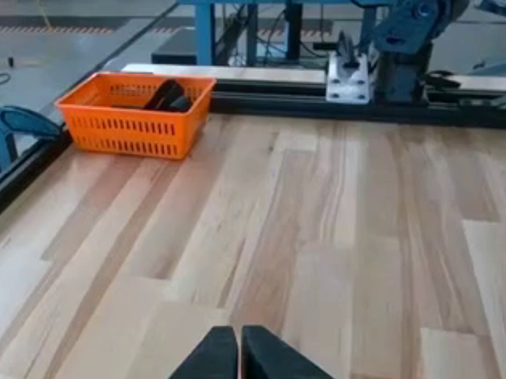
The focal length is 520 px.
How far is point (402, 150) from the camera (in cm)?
55.3
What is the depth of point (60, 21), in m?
4.76
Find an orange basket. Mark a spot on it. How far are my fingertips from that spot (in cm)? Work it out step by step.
Where the fingertips would meet: at (242, 352), depth ~ 11.0 cm
Orange basket: at (111, 126), depth ~ 55.0 cm
Ahead = object depth - fingertip depth = 55.0 - 11.0 = 44.0 cm
Right of the fingertips ~ -9.8 cm
Down from the fingertips ~ -16.2 cm
Straight-line distance = sqrt(ahead**2 + right**2 + down**2) = sqrt(44.0**2 + (-9.8)**2 + (-16.2)**2) = 47.9 cm
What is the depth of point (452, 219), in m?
0.45
